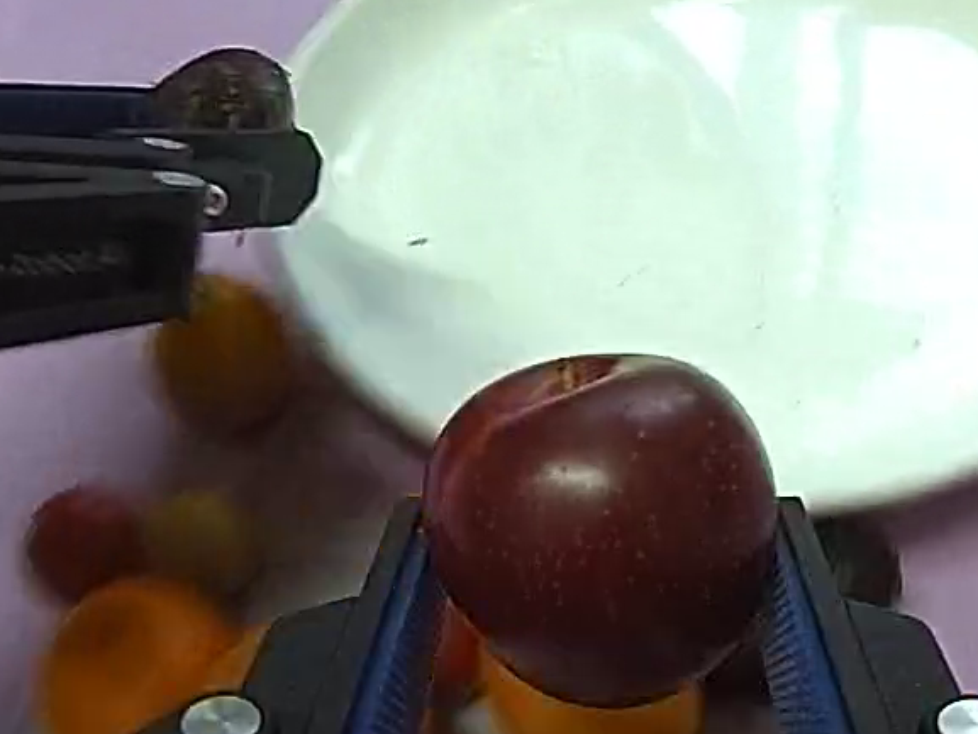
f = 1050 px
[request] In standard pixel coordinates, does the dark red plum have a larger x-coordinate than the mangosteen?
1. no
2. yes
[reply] 2
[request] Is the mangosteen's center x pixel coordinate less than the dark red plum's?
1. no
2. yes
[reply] 2
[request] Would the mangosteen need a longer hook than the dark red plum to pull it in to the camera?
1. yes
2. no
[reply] 1
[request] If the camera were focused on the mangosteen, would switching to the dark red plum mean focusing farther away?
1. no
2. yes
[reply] 1
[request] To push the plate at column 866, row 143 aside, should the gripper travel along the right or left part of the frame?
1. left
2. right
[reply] 2
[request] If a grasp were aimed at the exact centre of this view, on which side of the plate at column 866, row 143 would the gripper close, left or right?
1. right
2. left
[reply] 2
